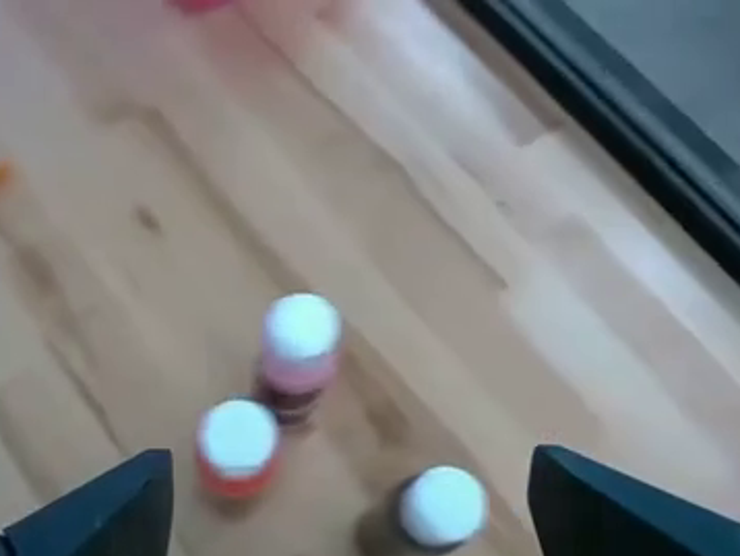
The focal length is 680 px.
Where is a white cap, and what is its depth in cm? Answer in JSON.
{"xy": [443, 503], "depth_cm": 24.1}
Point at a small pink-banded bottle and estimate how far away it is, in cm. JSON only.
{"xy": [300, 323], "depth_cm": 26.0}
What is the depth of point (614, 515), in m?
0.083
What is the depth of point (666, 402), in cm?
37.7
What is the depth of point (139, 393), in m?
0.346
